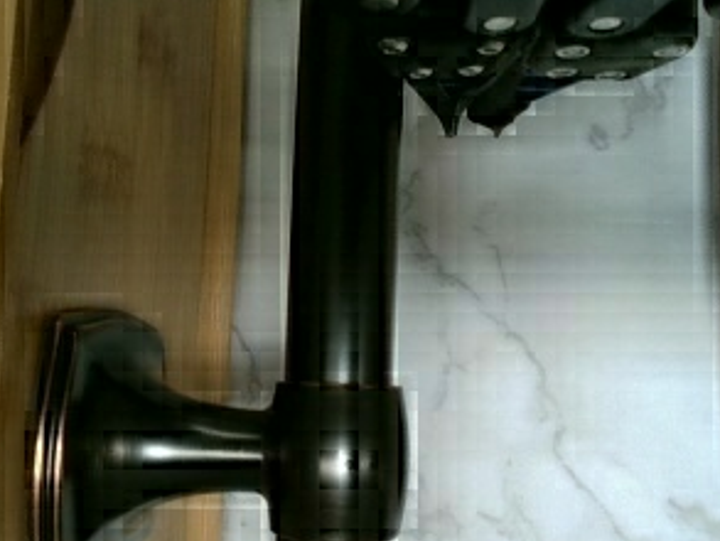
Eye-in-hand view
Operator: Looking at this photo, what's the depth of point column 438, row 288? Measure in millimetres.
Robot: 218 mm
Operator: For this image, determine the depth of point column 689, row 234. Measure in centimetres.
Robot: 21.1 cm
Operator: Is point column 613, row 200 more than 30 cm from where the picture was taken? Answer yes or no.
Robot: No
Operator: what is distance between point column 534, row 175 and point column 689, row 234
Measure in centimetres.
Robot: 4.4 cm
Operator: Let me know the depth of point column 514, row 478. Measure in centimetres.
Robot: 21.0 cm
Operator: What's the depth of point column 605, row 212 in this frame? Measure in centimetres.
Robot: 21.4 cm
